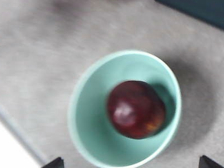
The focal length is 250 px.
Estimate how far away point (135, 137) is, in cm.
24.6
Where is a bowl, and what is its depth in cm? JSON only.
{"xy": [87, 133], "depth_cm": 26.9}
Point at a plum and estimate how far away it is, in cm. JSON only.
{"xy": [136, 109], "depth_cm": 23.0}
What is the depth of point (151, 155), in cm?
22.4
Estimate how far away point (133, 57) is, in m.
0.264
